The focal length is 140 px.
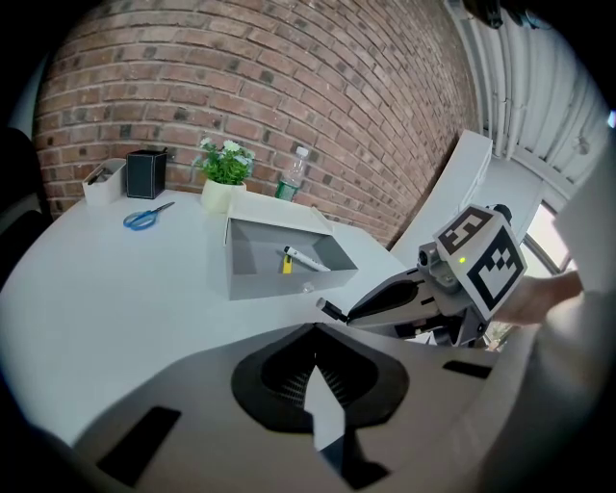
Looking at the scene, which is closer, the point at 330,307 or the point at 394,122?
the point at 330,307

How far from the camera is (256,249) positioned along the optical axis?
0.286 meters

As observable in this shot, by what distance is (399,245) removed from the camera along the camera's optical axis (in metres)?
1.158

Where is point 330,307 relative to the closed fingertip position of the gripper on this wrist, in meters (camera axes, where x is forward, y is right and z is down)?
(0.061, 0.017, 0.019)

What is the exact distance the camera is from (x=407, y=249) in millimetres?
1107

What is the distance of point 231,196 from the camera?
0.265 m

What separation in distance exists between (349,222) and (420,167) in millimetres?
680

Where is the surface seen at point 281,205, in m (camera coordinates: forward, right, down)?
(0.360, -0.073, -0.111)

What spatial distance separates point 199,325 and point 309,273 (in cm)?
16.4

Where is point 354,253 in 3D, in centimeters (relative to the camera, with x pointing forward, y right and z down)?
(50.3, 15.8, 1.8)

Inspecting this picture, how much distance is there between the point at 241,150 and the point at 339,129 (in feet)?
1.218

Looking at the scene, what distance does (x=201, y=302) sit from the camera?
0.162m

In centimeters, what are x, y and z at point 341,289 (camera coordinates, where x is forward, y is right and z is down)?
(31.2, 6.9, 9.0)

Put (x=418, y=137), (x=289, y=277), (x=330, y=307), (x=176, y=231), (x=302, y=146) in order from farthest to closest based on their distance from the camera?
(x=418, y=137) > (x=302, y=146) > (x=176, y=231) > (x=289, y=277) > (x=330, y=307)

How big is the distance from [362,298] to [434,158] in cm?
131.2

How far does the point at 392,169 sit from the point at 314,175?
50.4cm

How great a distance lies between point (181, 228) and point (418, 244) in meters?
1.405

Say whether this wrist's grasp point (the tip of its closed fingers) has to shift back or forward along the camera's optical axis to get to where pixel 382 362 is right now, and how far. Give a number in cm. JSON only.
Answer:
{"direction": "back", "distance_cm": 5.8}

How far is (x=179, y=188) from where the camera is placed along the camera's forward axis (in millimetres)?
353

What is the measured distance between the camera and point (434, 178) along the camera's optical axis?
967 millimetres

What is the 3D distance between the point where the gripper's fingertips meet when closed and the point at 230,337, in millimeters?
123

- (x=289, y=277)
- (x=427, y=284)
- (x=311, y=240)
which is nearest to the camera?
(x=427, y=284)

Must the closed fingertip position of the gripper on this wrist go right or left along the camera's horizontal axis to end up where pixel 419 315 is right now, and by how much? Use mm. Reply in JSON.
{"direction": "right", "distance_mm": 92}

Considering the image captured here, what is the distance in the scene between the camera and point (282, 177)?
0.403 m

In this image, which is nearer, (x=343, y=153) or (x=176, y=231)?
(x=176, y=231)

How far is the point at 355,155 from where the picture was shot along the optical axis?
56.4cm

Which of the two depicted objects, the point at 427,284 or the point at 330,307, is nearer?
the point at 427,284
